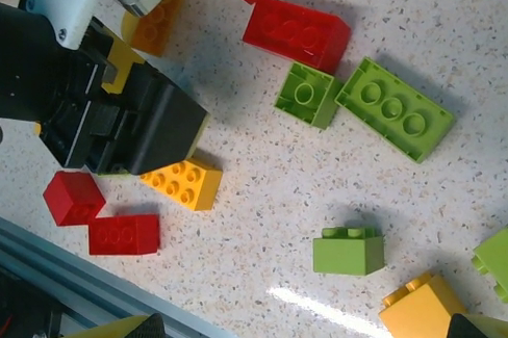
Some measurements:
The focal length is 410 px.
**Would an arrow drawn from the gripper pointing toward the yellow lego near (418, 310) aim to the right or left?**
right

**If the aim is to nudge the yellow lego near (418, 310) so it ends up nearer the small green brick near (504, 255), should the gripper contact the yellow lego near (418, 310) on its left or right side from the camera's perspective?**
left

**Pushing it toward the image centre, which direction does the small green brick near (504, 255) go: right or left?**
left

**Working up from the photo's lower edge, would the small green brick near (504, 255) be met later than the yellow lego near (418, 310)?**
yes

